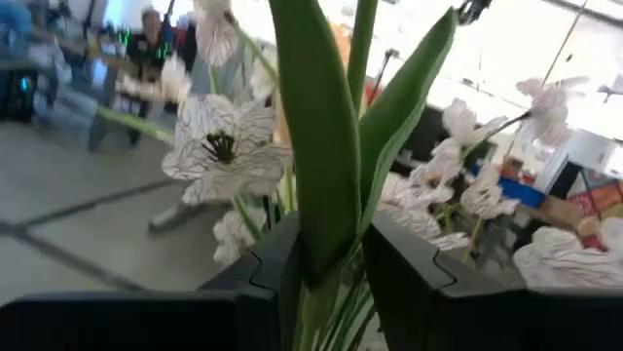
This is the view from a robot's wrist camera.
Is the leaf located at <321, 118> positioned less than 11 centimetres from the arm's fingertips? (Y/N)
Y.

